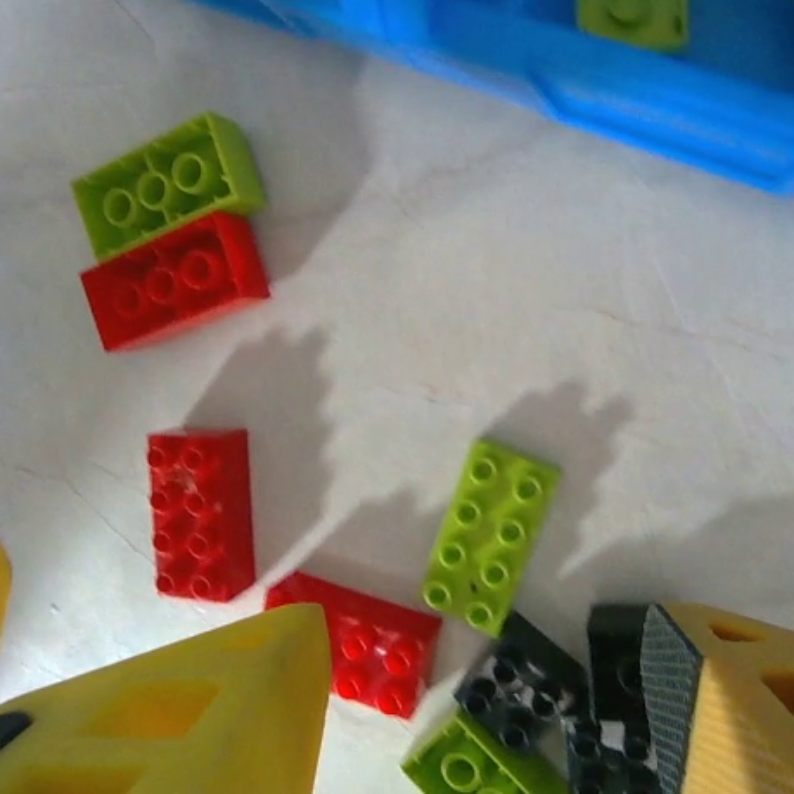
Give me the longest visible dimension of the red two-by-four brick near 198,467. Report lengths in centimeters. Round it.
It comes to about 6 cm.
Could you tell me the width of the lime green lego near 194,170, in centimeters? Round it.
3 cm wide.
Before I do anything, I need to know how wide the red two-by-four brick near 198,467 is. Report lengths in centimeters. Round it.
4 cm, roughly.
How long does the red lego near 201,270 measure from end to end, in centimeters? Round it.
It's 7 cm long.
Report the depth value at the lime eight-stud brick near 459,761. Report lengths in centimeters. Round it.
Its depth is about 24 cm.
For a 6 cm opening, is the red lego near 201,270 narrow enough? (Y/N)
Y
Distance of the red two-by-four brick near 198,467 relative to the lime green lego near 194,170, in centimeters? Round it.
Straight line: 11 cm.
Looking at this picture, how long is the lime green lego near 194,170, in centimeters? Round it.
My estimate is 7 cm.
